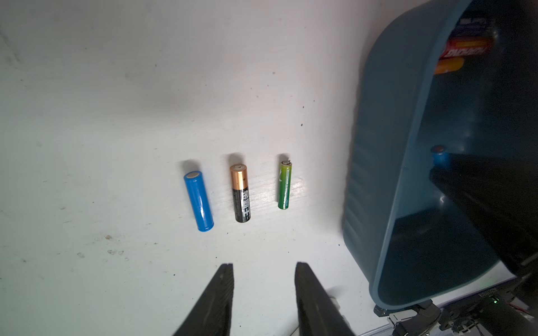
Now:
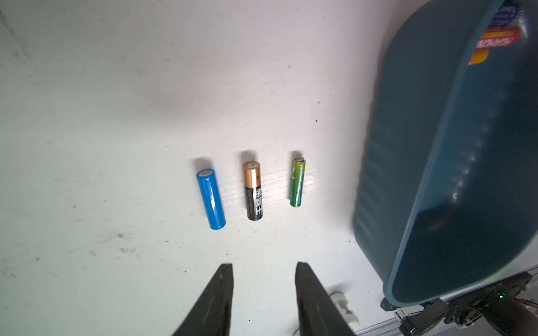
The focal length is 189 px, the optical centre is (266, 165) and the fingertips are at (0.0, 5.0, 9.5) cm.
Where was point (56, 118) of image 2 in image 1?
[46, 120]
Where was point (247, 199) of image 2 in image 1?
[235, 201]
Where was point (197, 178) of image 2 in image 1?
[184, 180]
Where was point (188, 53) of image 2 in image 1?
[177, 59]
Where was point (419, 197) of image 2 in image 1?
[398, 197]
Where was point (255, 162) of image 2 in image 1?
[242, 165]
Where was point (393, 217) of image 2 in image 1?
[376, 218]
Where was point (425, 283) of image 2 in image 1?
[412, 284]
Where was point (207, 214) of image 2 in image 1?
[195, 216]
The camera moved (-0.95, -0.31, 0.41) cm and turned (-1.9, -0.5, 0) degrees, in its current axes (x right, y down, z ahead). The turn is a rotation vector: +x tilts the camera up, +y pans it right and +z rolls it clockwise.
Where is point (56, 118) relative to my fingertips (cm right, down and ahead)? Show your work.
Match in image 1: (46, 120)
Lens distortion: small
With the camera's turn undone = (46, 120) rotated by (1.9, 0.5, 0) degrees = (48, 114)
Parallax in x = 48 - 56 = -8 px, too small to triangulate
Depth by eye ≈ 11.3 cm
Right of the camera ≈ -12.7 cm
Down from the camera ≈ -2.7 cm
From the fingertips = (right, down, depth) - fingertips = (-12.7, -2.7, 11.3) - (0.0, 5.0, 9.5) = (-12.7, -7.7, 1.8) cm
Would closing now pinch that exact spot? no
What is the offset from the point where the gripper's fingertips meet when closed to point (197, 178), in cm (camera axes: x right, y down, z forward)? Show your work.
Match in image 1: (184, 180)
Lens distortion: small
With the camera's turn undone = (184, 180) rotated by (1.9, 0.5, 0) degrees = (186, 174)
Parallax in x = 186 - 197 = -11 px
Pixels from centre = 186 - 266 = -80 px
Depth = (focal length · move right - pixels from centre · move ahead) / parallax = (189 · (-0.95) - (-80) · 0.41) / (-11) = (-179.55 - (-32.8)) / (-11) = -146.75 / (-11) = 13.3 cm
Right of the camera = (x - centre x) · depth / focal length = (197 - 266) · 13.3 / 189 = -4.9 cm
Down from the camera = (y - centre y) · depth / focal length = (178 - 165) · 13.3 / 189 = 0.9 cm
From the fingertips = (right, down, depth) - fingertips = (-4.9, 0.9, 13.3) - (0.0, 5.0, 9.5) = (-4.9, -4.1, 3.8) cm
Would closing now pinch that exact spot? no
